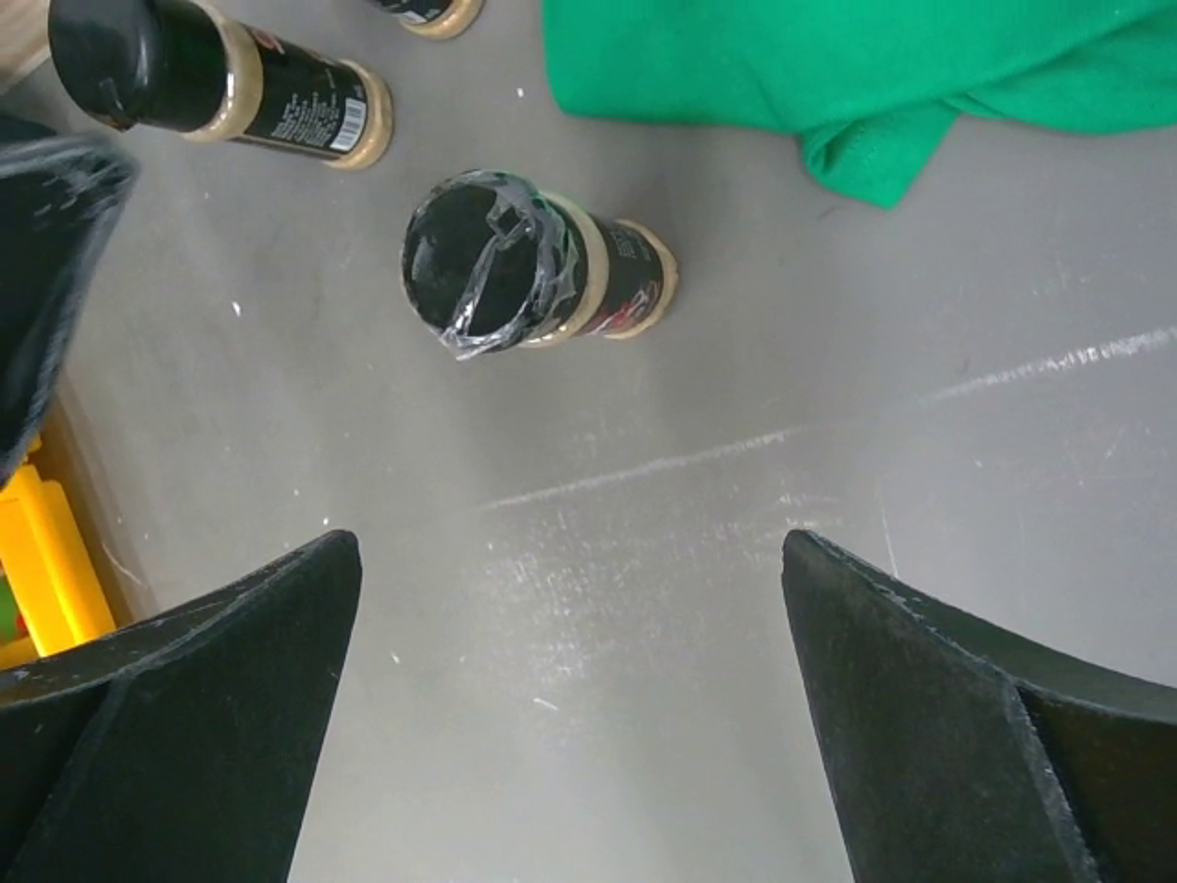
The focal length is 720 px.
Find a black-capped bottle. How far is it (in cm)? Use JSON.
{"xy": [173, 65], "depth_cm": 19.3}
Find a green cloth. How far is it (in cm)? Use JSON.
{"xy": [868, 78], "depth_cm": 20.1}
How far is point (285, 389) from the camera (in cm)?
33.1
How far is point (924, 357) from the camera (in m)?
0.23
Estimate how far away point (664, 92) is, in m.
0.23
